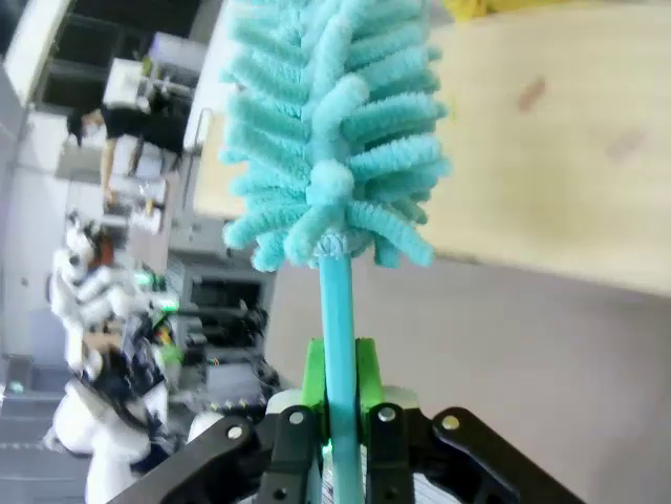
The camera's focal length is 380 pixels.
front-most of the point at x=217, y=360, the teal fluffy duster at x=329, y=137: the teal fluffy duster at x=329, y=137
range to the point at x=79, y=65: 4.67m
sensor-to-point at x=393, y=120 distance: 0.11m
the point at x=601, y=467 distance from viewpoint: 0.41m
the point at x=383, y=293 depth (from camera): 0.76m
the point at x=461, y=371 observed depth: 0.62m
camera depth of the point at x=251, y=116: 0.10m
